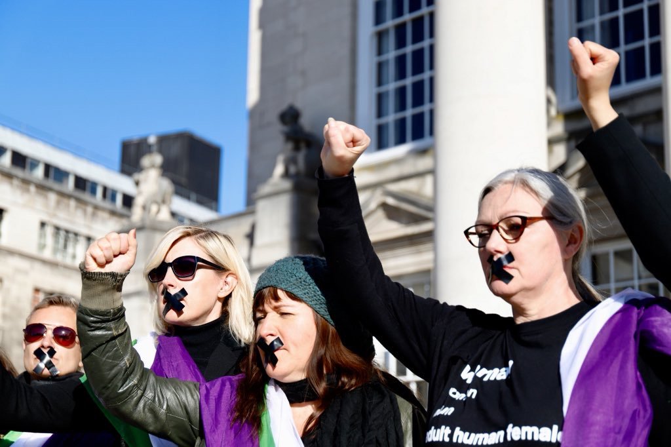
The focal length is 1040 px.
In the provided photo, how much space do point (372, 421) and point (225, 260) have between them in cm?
109

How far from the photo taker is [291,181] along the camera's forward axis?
50.6 ft

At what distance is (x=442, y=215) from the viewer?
9.09 meters

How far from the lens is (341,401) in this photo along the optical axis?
12.0ft

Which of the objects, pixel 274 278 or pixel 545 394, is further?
pixel 274 278

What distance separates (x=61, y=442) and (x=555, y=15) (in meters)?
10.9

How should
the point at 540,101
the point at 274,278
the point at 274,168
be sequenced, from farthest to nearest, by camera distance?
the point at 274,168
the point at 540,101
the point at 274,278

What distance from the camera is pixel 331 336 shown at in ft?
12.2

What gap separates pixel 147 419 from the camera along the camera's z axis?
351cm

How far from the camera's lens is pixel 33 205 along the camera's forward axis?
41.4 meters

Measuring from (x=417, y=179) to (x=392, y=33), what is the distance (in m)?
2.79

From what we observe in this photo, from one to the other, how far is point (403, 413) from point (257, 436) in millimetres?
528

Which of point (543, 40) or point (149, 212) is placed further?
point (149, 212)

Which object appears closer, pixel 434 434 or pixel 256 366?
pixel 434 434

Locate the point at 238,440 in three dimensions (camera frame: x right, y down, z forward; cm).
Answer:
(-33, 73, 349)

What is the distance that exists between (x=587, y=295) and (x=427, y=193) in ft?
36.1

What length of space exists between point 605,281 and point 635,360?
9852 millimetres

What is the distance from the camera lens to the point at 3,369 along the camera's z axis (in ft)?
12.7

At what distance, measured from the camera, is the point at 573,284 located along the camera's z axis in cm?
324

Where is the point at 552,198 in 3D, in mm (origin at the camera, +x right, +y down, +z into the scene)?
(678, -79, 3230)

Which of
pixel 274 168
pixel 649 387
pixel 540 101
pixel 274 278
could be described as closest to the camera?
pixel 649 387

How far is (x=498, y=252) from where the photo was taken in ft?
10.4

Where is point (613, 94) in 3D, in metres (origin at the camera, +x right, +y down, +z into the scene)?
(3.47, -1.62, 12.95)
